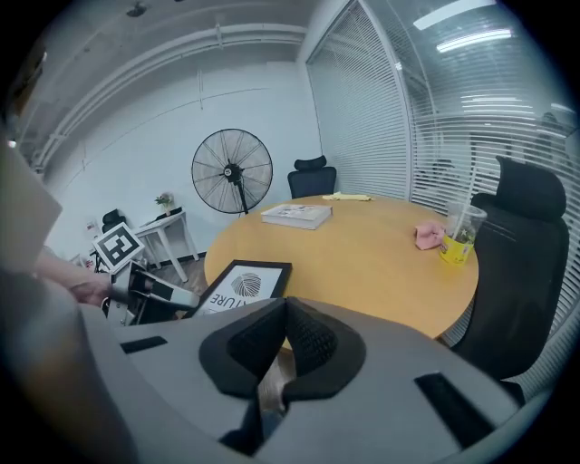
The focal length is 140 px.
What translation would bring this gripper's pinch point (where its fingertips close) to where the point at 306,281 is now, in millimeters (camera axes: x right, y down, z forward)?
(42, 49, 150)

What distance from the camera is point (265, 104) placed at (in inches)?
53.89

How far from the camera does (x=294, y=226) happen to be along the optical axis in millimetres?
512

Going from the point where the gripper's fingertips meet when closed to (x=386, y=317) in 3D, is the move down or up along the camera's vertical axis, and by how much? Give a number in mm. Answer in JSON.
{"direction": "down", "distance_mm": 77}

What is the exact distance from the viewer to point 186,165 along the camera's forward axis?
145.3cm

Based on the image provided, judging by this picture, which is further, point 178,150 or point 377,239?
point 178,150

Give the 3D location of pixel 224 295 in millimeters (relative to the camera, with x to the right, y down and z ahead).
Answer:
(-124, 128, 233)

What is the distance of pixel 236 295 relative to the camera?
232 millimetres

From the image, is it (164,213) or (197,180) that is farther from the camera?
(164,213)

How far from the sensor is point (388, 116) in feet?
1.996

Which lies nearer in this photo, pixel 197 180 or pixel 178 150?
pixel 197 180

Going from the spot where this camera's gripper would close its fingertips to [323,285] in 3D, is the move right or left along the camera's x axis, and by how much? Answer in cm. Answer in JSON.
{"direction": "right", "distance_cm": 7.2}

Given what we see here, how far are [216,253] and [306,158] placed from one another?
5.256 feet

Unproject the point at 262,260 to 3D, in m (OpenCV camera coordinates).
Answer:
(-0.068, 0.080, 0.341)

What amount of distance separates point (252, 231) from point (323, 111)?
5.196 ft

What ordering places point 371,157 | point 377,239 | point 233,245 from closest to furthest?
point 377,239
point 233,245
point 371,157

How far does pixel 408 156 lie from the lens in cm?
59.5

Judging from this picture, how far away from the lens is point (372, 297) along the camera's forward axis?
0.636ft

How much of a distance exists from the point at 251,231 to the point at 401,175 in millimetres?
934

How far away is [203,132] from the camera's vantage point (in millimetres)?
1364

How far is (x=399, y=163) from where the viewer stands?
2.208 feet

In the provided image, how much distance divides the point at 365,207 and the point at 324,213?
0.881 feet

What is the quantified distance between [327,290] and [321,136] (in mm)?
1757

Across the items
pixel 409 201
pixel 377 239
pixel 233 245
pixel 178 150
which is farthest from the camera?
pixel 178 150

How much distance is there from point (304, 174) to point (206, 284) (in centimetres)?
164.3

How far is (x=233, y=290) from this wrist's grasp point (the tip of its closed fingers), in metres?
0.184

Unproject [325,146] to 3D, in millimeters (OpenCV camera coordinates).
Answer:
(429, -965, 1423)
